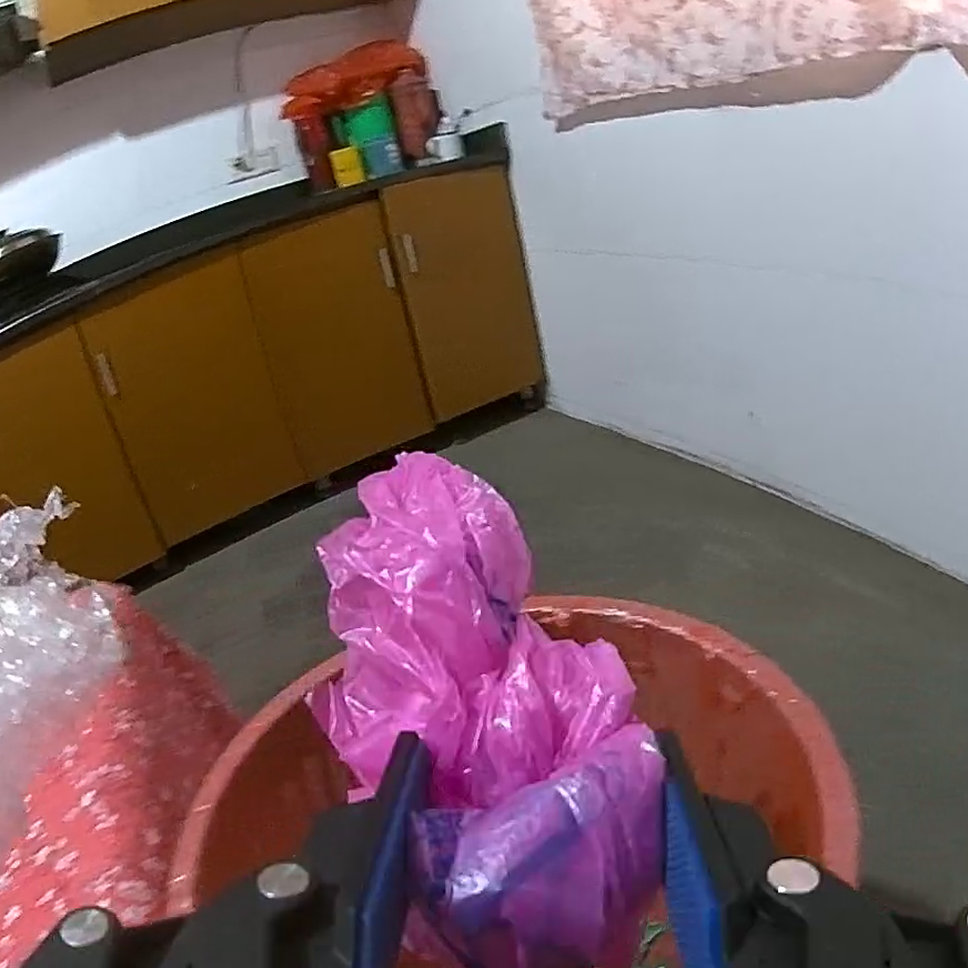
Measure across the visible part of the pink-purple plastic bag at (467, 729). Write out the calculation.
Physical span ≈ 5.5 cm
Edge pixels: (355, 775), (624, 666)
Span in pixels = √((624 - 355)² + (775 - 666)²) = 290 px
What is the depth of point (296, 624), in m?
1.299
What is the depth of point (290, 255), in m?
1.414
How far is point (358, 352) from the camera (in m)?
1.615
